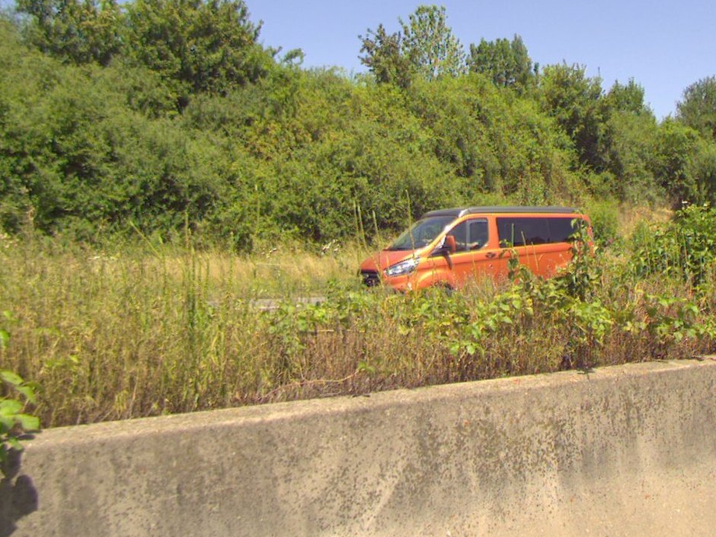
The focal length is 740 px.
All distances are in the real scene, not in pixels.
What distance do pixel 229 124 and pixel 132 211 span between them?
5454 mm

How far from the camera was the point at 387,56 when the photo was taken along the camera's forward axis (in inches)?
1199

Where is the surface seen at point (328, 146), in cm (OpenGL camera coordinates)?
(-101, 420, -2668)

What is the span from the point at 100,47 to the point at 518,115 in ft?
60.5

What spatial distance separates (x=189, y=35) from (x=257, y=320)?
60.4ft

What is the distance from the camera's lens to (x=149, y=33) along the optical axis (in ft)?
91.7

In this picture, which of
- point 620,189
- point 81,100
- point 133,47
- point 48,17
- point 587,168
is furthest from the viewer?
point 620,189

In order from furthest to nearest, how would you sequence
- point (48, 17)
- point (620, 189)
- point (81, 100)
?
point (620, 189) > point (48, 17) > point (81, 100)

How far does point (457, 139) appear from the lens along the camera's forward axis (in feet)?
99.8

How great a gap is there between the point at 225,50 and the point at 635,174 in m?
21.4

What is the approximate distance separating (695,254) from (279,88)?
23157 mm

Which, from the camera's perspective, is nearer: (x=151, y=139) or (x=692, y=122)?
(x=151, y=139)

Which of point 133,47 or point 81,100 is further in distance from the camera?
point 133,47

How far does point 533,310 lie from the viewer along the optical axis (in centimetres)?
341

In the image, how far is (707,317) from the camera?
372cm

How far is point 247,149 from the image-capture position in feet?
85.2

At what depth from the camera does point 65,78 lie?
24.6 metres

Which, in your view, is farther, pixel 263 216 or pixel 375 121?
pixel 375 121

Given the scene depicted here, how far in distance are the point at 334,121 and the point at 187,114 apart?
17.8ft

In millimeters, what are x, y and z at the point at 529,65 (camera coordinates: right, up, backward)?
(10644, 12122, -44715)

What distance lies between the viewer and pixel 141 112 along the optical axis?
2535 centimetres

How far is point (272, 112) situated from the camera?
2770 centimetres

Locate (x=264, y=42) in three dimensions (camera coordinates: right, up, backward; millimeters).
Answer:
(-3881, 9079, -31051)
